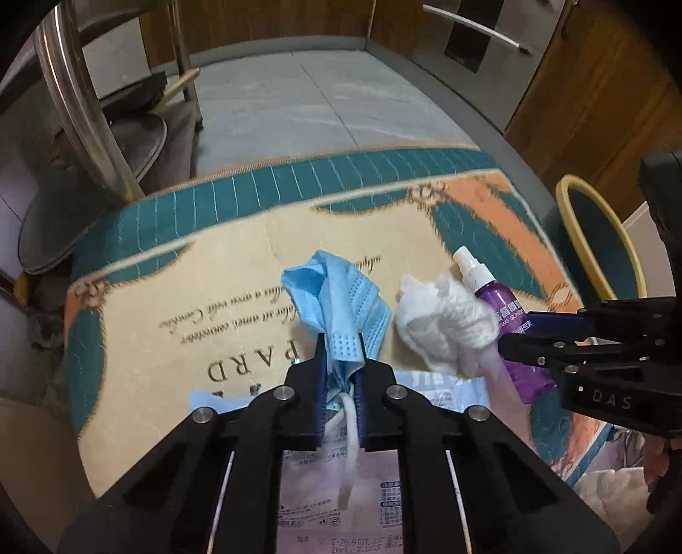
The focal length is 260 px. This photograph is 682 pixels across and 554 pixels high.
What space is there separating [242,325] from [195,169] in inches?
21.93

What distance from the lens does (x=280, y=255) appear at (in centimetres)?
18.9

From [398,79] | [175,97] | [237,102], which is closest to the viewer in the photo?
[175,97]

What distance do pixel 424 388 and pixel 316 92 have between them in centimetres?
96.3

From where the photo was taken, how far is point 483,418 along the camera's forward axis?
62mm

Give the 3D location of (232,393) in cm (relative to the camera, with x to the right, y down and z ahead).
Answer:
(-6.5, 7.1, 14.4)

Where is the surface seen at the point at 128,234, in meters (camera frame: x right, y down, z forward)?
(-0.185, -0.040, 0.174)

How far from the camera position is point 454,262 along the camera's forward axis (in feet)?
0.668

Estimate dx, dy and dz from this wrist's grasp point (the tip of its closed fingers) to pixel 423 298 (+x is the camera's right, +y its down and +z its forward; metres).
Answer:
(0.048, -0.024, 0.011)

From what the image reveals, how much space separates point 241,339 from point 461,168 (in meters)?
0.278

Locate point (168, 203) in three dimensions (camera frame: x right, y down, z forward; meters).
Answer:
(-0.151, -0.068, 0.191)

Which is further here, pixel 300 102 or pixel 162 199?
pixel 300 102

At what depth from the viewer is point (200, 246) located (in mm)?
184

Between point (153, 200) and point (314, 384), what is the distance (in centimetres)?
21.9

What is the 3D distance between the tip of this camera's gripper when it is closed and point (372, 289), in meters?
0.037

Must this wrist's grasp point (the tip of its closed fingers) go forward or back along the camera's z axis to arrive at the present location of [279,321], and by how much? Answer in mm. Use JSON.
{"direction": "forward", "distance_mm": 38}

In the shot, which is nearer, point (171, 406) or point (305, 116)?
point (171, 406)

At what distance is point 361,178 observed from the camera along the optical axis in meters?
0.229

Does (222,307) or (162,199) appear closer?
(222,307)

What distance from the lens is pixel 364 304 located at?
0.444 feet

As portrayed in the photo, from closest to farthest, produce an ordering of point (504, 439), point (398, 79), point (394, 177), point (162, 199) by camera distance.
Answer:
point (504, 439) → point (162, 199) → point (394, 177) → point (398, 79)

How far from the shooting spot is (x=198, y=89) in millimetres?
757

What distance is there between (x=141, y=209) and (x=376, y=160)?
23.1 cm

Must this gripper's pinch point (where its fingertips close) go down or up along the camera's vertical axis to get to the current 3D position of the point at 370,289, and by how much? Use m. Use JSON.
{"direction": "up", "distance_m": 0.029}

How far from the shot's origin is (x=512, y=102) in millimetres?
498

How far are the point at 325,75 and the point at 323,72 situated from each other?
0.047m

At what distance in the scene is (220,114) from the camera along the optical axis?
0.657 m
